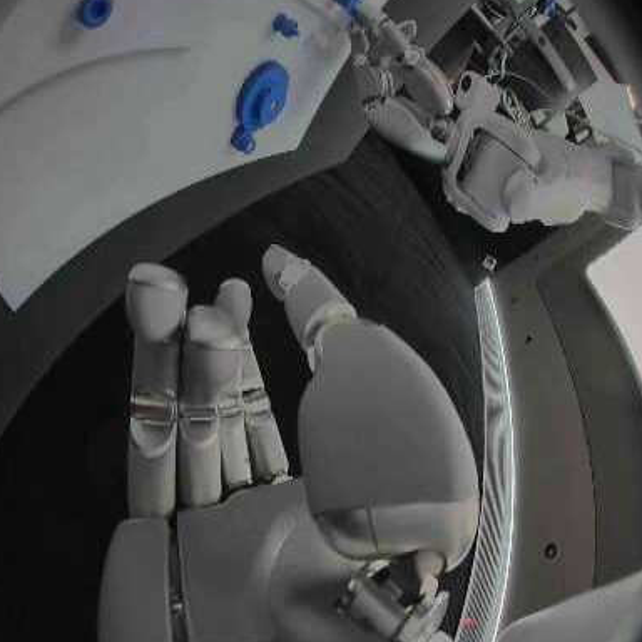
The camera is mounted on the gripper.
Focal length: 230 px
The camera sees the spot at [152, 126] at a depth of 110mm.
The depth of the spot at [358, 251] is 1158mm.
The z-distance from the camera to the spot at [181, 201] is 205mm.
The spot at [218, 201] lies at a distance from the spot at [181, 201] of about 73mm.
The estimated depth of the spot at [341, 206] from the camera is 1213mm.
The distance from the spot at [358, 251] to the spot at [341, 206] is 240mm.
